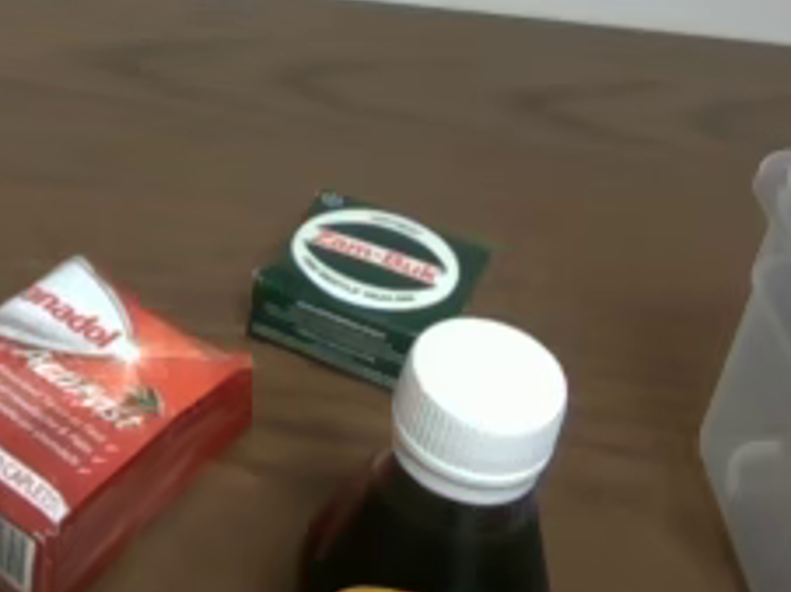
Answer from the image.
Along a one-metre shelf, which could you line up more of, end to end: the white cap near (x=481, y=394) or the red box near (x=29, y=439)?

The white cap

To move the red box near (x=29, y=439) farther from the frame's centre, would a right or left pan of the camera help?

Right

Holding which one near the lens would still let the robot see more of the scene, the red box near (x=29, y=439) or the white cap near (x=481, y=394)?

The white cap

